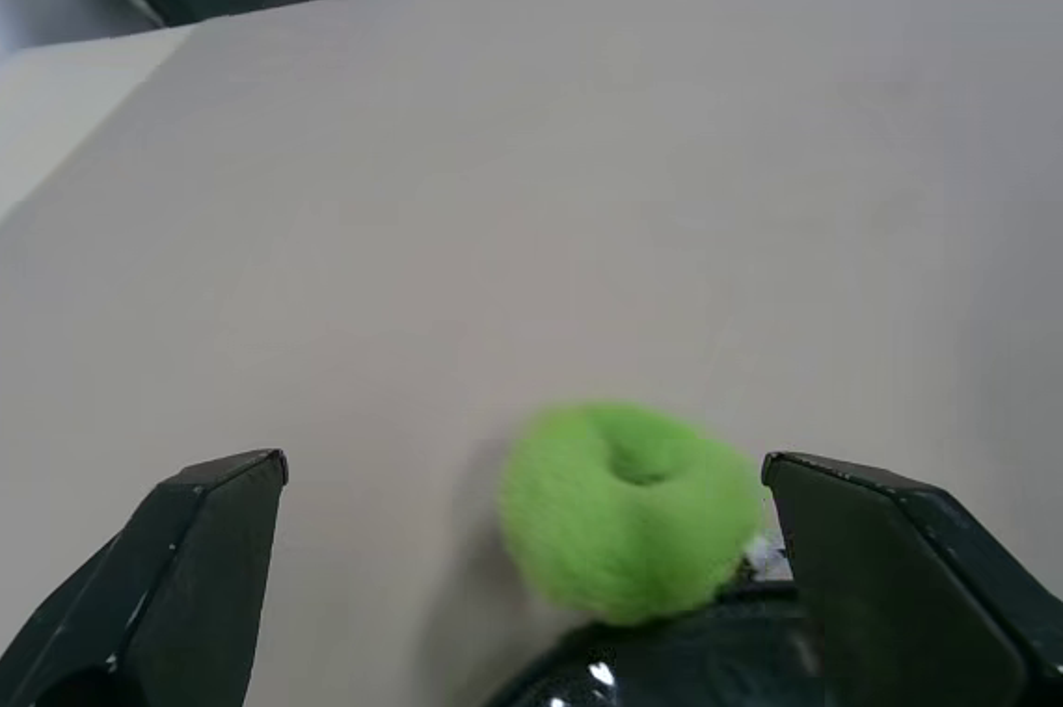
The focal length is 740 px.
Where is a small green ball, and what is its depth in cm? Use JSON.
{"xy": [626, 508], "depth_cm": 14.9}
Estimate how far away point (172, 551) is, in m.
0.068
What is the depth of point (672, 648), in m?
0.146
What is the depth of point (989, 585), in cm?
6.5
